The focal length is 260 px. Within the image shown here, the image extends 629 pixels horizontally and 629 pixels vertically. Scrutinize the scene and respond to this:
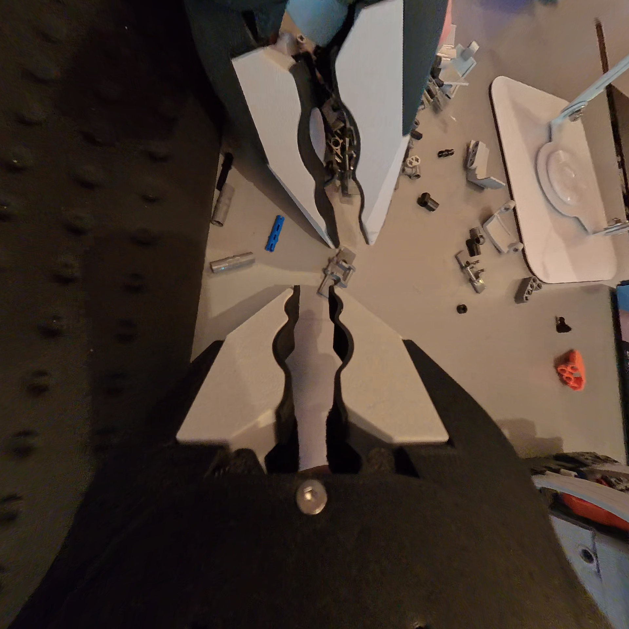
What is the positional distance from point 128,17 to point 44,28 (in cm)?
3.7

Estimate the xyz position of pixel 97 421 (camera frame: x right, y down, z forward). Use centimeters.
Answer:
(-8.6, 4.2, 10.4)

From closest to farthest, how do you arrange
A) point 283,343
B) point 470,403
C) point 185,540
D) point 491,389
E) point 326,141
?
point 185,540 < point 470,403 < point 283,343 < point 326,141 < point 491,389

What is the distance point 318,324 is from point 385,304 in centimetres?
5.4

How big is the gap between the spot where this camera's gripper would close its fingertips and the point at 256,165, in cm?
8.9

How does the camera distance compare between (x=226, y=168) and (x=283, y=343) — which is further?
(x=226, y=168)

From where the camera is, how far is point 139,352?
4.44 inches

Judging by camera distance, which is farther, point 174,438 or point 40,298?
point 40,298

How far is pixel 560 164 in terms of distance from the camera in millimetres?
281

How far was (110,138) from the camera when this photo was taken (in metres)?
0.12

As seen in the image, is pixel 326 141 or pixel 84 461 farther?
pixel 326 141

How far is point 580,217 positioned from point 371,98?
1.073 ft

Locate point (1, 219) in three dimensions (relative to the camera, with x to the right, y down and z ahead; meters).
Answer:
(-0.121, -0.037, 0.102)

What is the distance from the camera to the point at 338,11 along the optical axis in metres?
0.11

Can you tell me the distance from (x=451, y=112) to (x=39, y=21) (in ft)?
0.94

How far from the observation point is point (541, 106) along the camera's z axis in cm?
30.1

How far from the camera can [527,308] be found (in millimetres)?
246

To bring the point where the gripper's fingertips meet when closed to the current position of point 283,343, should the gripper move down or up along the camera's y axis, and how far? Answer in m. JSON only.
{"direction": "down", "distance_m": 0.026}

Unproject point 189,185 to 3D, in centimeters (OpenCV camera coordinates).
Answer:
(-6.3, -6.5, 13.2)

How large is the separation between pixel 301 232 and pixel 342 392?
0.409 feet

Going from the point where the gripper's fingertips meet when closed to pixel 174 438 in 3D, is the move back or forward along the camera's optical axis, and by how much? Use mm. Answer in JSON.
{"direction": "back", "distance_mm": 90}

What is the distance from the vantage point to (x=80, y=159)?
4.51 inches

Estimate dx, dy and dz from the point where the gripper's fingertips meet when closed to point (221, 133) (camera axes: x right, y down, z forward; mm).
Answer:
(-55, -92, 3)

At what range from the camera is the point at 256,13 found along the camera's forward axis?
3.82 inches

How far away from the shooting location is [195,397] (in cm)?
7.3

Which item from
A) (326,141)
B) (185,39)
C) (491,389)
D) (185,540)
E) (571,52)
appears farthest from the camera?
(571,52)

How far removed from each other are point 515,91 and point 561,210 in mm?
139
